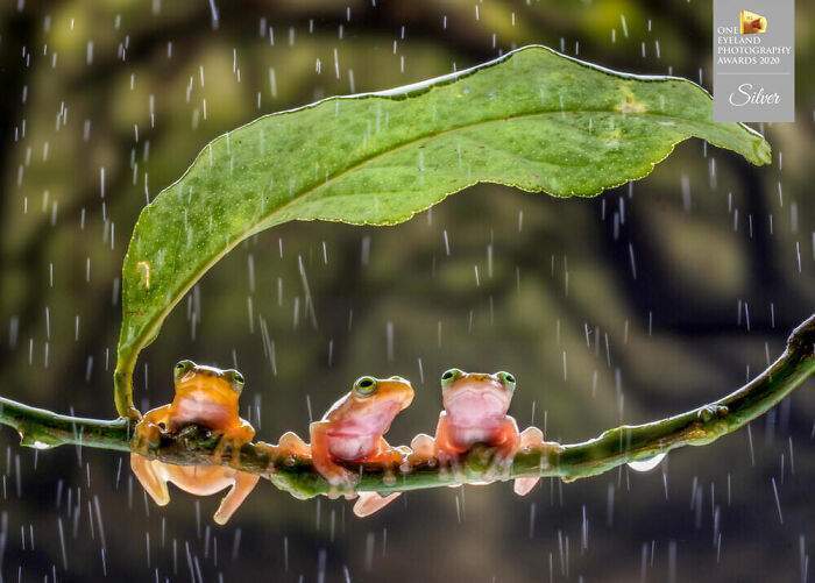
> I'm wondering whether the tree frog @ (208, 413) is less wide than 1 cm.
No.
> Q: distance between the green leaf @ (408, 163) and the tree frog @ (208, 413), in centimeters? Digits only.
6.3
